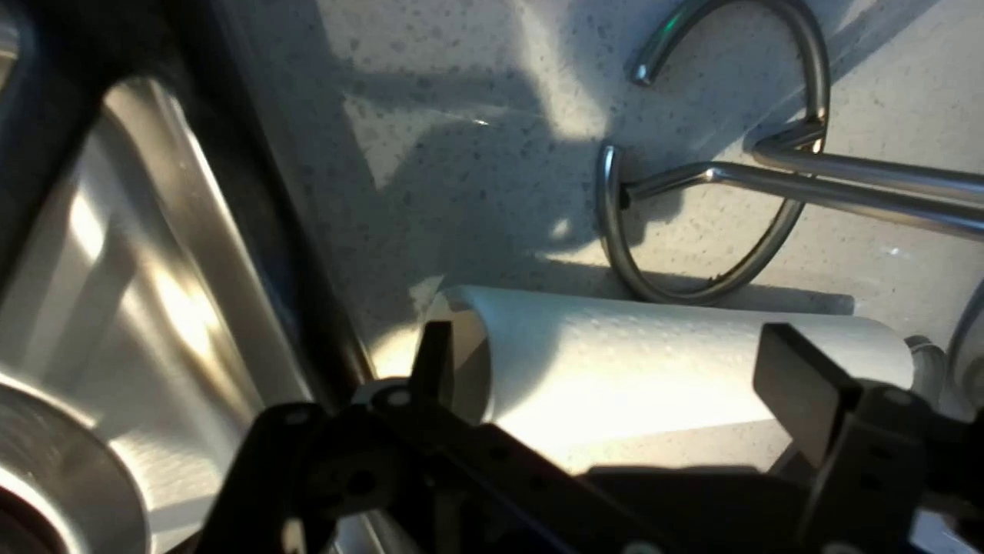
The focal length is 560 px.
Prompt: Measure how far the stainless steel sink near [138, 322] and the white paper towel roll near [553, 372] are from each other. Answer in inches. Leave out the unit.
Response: 4.6

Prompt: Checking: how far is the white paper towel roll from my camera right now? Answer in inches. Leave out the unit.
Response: 6.6

